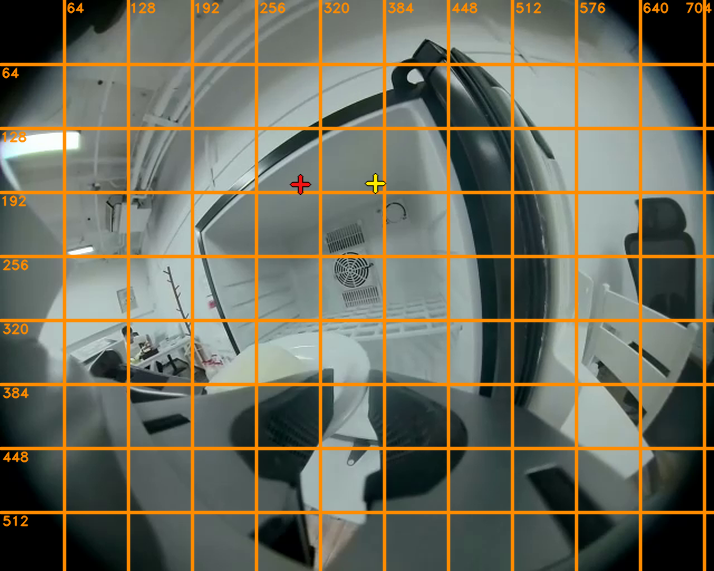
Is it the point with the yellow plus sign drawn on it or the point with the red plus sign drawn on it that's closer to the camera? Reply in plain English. The point with the red plus sign drawn on it, by the look of it.
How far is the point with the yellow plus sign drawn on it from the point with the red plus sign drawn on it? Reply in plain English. The distance is about 4.8 inches.
